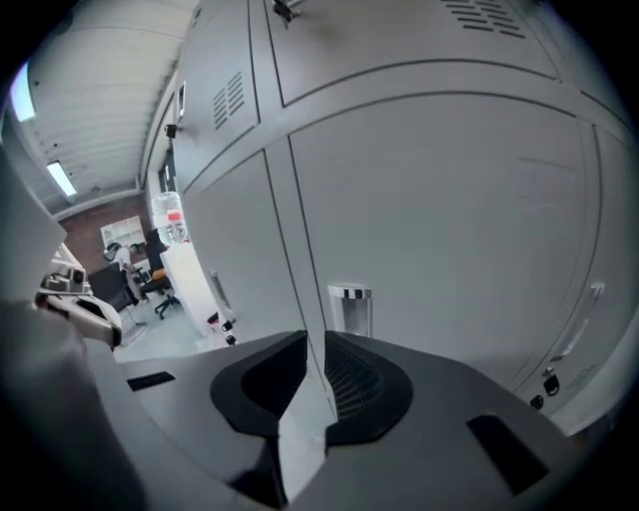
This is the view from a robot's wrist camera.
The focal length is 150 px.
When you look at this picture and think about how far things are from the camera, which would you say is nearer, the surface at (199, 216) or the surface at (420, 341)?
the surface at (420, 341)
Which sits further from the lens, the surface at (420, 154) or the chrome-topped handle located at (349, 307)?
the chrome-topped handle located at (349, 307)
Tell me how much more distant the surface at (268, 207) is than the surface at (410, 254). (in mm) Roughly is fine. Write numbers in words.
forty-five millimetres
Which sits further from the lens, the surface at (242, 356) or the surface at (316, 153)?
the surface at (316, 153)
